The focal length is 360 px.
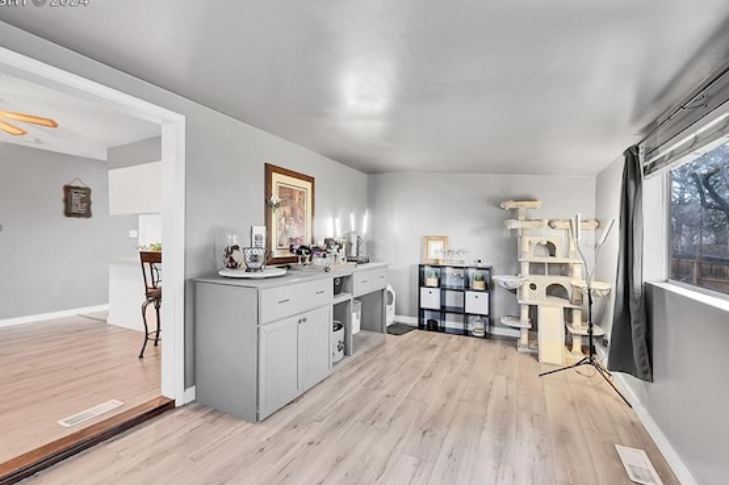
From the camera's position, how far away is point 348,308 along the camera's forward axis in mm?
3813

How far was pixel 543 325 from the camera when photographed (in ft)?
12.9

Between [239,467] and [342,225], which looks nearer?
[239,467]

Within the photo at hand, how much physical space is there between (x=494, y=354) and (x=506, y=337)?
871 millimetres

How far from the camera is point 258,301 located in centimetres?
238

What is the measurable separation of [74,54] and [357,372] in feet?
10.2

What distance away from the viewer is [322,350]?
3134mm

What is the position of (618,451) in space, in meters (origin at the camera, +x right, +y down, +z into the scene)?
(1.52, 1.26, 2.27)

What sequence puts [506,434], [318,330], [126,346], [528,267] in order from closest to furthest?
[506,434]
[318,330]
[126,346]
[528,267]

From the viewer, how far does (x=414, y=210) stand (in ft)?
17.6

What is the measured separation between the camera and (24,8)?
58.6 inches

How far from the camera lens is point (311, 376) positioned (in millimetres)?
2983

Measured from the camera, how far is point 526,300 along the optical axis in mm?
4197

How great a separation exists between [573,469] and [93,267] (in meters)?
6.35

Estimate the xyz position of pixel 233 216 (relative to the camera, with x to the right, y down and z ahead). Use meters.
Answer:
(-1.12, -0.22, 3.01)

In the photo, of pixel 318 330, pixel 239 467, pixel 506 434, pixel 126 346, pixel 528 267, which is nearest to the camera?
pixel 239 467

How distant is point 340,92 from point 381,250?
342cm

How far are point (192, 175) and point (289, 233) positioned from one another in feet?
4.36

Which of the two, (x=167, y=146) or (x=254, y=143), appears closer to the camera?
(x=167, y=146)

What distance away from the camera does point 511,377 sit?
3.41m

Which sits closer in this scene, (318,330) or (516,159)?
(318,330)

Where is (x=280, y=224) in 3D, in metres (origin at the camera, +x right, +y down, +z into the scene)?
(-0.86, -0.19, 3.62)

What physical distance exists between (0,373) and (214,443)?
2.36m
